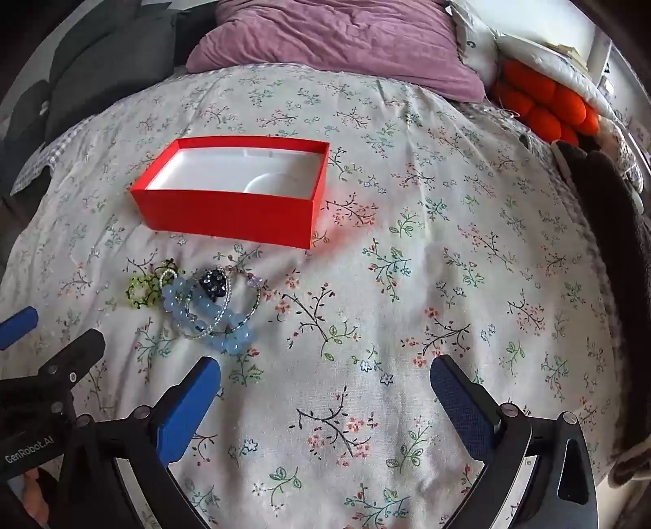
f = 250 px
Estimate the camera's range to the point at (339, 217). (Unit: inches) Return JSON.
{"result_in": 9.4}
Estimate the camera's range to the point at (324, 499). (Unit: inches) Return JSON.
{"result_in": 4.8}
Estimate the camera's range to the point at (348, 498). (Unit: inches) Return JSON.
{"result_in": 4.9}
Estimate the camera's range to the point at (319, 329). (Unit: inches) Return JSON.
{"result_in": 7.2}
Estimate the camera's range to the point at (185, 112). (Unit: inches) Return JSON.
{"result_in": 11.9}
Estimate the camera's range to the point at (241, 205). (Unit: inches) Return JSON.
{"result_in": 7.0}
